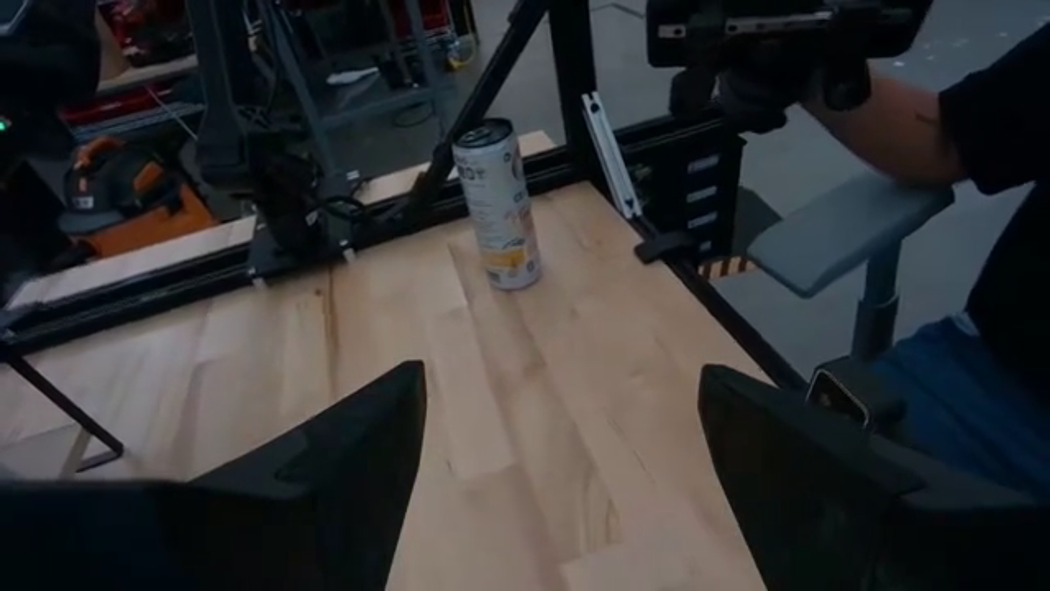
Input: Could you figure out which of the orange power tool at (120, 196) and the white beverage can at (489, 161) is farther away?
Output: I think the orange power tool.
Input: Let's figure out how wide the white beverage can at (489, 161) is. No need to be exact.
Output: Looks like 55 millimeters.
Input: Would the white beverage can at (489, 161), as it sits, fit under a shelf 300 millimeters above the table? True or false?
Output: true
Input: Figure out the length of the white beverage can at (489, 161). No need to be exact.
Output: Roughly 158 millimeters at its longest.
